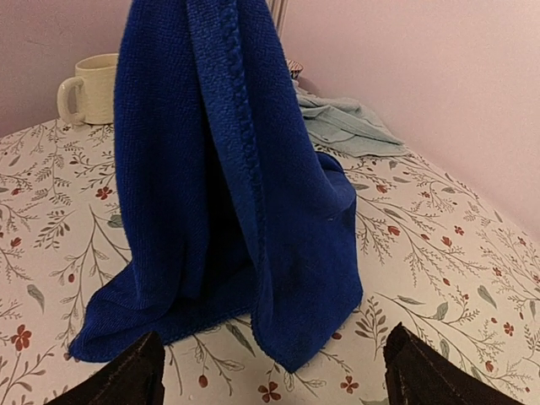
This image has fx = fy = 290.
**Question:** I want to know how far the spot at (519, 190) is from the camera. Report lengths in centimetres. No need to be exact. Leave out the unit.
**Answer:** 35

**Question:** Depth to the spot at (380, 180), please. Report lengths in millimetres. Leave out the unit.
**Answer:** 361

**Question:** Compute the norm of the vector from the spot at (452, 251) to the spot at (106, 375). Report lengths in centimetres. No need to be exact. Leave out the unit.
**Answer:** 33

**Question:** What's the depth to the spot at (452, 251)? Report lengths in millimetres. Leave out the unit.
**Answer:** 278

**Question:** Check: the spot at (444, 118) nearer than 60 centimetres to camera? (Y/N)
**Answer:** Y

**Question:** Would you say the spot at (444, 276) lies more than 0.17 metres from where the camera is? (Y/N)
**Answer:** Y

